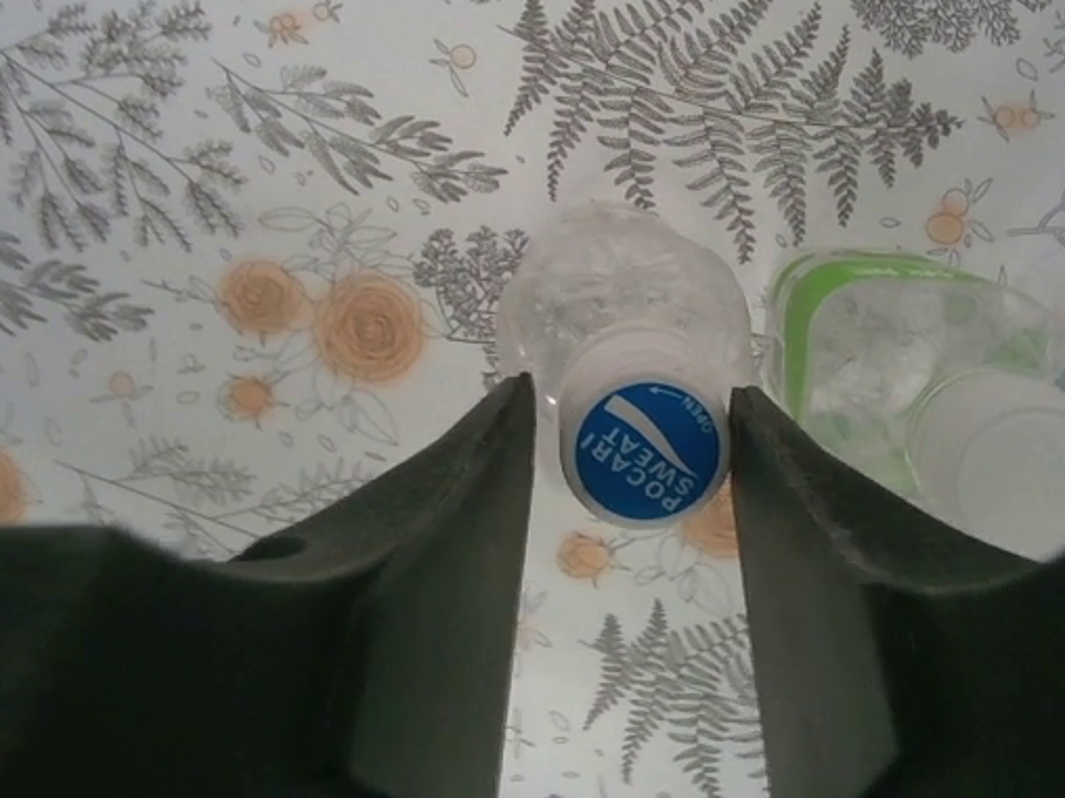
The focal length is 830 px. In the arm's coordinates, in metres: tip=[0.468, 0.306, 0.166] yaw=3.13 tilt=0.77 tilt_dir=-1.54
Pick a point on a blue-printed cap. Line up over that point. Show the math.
Blue-printed cap: pixel (653, 451)
Going straight down, the gripper lands at: (631, 397)
Error right in the picture ≈ 0.005 m
Error up in the picture ≈ -0.003 m
Picture right, in the arm's axes = (cos(yaw), sin(yaw)) = (cos(3.13), sin(3.13)) = (-1.000, 0.012)
Picture up, in the arm's axes = (-sin(yaw), cos(yaw)) = (-0.012, -1.000)
Move = error right × picture right + error up × picture up = 0.005 × (-1.000, 0.012) + (-0.003) × (-0.012, -1.000) = (-0.005, 0.003) m
New position = tip + move = (0.468, 0.306) + (-0.005, 0.003) = (0.463, 0.309) m
Distance to move = √((-0.005)² + 0.003²) = 0.006 m
Lined up already (within 0.02 m)? 0.006 < 0.02, so yes
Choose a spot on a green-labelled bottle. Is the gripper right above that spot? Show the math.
Green-labelled bottle: pixel (866, 350)
Going straight down, the gripper lands at: (631, 397)
Error right in the picture ≈ 0.053 m
Error up in the picture ≈ 0.002 m
Picture right, in the arm's axes = (cos(yaw), sin(yaw)) = (cos(3.13), sin(3.13)) = (-1.000, 0.012)
Picture up, in the arm's axes = (-sin(yaw), cos(yaw)) = (-0.012, -1.000)
Move = error right × picture right + error up × picture up = 0.053 × (-1.000, 0.012) + 0.002 × (-0.012, -1.000) = (-0.053, -0.001) m
New position = tip + move = (0.468, 0.306) + (-0.053, -0.001) = (0.415, 0.305) m
Distance to move = √((-0.053)² + (-0.001)²) = 0.053 m
Lined up (within 0.02 m)? 0.053 ≥ 0.02, so no
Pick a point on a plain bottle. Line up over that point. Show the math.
Plain bottle: pixel (596, 296)
Going straight down, the gripper lands at: (631, 397)
Error right in the picture ≈ -0.020 m
Error up in the picture ≈ 0.004 m
Picture right, in the arm's axes = (cos(yaw), sin(yaw)) = (cos(3.13), sin(3.13)) = (-1.000, 0.012)
Picture up, in the arm's axes = (-sin(yaw), cos(yaw)) = (-0.012, -1.000)
Move = error right × picture right + error up × picture up = -0.020 × (-1.000, 0.012) + 0.004 × (-0.012, -1.000) = (0.020, -0.004) m
New position = tip + move = (0.468, 0.306) + (0.020, -0.004) = (0.488, 0.302) m
Distance to move = √(0.020² + (-0.004)²) = 0.02040 m
Lined up already (within 0.02 m)? 0.02040 ≥ 0.02, so no
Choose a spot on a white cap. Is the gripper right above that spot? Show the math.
White cap: pixel (1011, 459)
Going straight down, the gripper lands at: (631, 397)
Error right in the picture ≈ 0.066 m
Error up in the picture ≈ -0.008 m
Picture right, in the arm's axes = (cos(yaw), sin(yaw)) = (cos(3.13), sin(3.13)) = (-1.000, 0.012)
Picture up, in the arm's axes = (-sin(yaw), cos(yaw)) = (-0.012, -1.000)
Move = error right × picture right + error up × picture up = 0.066 × (-1.000, 0.012) + (-0.008) × (-0.012, -1.000) = (-0.066, 0.009) m
New position = tip + move = (0.468, 0.306) + (-0.066, 0.009) = (0.402, 0.315) m
Distance to move = √((-0.066)² + 0.009²) = 0.067 m
Lined up (within 0.02 m)? 0.067 ≥ 0.02, so no
